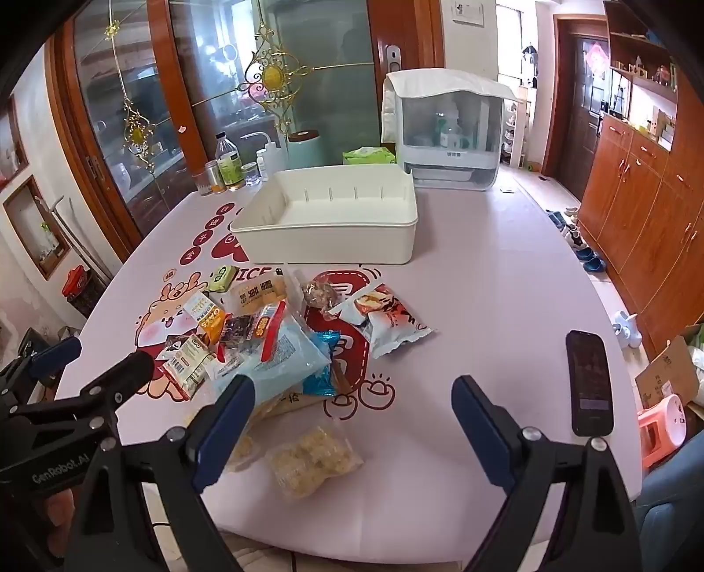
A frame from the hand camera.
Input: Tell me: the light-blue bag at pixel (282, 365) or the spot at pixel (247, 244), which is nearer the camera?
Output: The light-blue bag at pixel (282, 365).
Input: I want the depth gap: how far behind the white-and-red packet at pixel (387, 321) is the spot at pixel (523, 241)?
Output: About 15.0 cm.
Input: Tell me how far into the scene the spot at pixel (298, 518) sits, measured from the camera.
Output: About 20.8 cm.
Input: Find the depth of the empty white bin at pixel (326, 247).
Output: About 41.5 cm.
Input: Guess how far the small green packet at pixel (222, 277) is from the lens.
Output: About 43.3 cm.
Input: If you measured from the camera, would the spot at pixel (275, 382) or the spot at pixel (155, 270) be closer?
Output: The spot at pixel (275, 382).
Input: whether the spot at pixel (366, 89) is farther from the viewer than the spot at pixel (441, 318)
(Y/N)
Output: Y.
